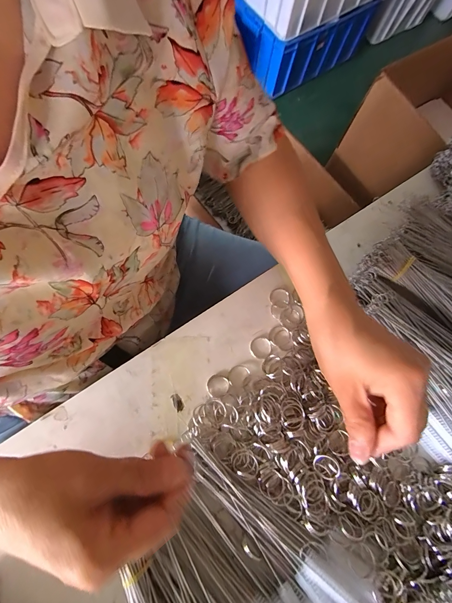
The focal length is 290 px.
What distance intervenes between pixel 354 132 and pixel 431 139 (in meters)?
0.202

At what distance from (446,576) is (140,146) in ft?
1.427

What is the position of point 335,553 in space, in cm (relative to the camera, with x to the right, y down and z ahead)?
(9.8, 22.5, 26.0)

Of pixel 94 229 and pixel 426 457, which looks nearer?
pixel 94 229

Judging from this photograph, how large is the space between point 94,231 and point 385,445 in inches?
9.71

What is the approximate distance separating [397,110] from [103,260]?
0.696 meters

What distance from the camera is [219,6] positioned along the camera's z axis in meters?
0.196

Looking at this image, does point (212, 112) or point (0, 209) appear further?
point (212, 112)

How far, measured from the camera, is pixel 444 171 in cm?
39.6

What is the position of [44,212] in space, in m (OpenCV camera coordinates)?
(-0.103, -0.050, 0.166)

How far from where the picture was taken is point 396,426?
0.198 meters

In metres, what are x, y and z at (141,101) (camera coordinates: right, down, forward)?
(-0.053, -0.126, 0.185)

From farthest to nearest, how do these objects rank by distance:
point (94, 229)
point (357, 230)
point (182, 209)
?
point (357, 230) > point (182, 209) > point (94, 229)

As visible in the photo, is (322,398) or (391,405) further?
(322,398)

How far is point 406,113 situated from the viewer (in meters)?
0.585

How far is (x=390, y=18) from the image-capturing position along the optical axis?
1.418 metres

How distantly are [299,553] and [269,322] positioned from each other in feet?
0.704

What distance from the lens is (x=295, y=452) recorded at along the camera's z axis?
0.963 ft

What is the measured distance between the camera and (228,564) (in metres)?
0.257

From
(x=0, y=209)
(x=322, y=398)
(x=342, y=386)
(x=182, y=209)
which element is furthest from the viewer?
(x=322, y=398)

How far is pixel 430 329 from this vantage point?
317 millimetres

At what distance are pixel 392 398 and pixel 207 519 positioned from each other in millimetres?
202

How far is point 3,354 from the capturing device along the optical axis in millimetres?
183
